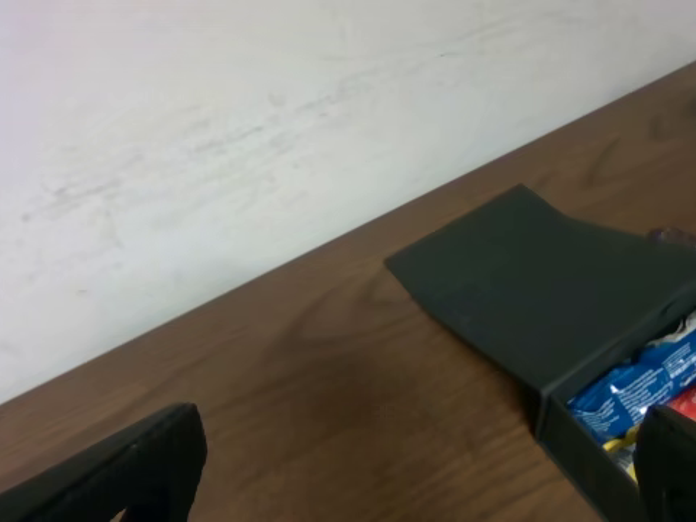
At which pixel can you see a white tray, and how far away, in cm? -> not in the image
Point to the open lid. -> x=543, y=283
